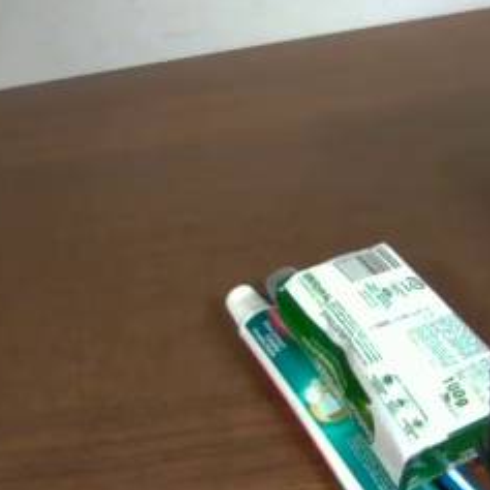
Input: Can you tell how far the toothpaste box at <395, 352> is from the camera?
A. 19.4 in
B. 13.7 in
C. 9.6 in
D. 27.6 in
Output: C
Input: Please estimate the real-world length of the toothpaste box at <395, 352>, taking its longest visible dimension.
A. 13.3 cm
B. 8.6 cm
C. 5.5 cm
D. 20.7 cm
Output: B
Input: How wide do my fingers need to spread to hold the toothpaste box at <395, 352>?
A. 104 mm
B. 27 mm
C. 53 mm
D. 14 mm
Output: C
